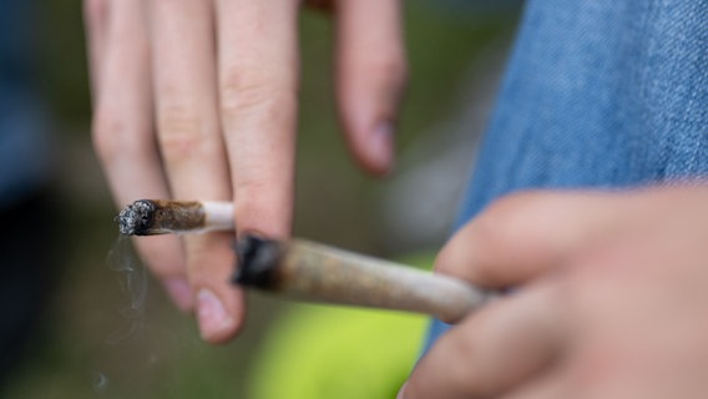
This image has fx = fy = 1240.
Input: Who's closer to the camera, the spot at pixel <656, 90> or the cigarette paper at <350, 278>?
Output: Between the spot at pixel <656, 90> and the cigarette paper at <350, 278>, the lens is nearest to the cigarette paper at <350, 278>.
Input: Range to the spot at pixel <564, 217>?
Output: Relative to the camera, the spot at pixel <564, 217> sits at a depth of 24 cm.
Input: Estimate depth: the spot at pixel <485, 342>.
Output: From where the picture was taken, the spot at pixel <485, 342> is about 24 cm away.
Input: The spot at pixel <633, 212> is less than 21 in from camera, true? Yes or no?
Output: yes
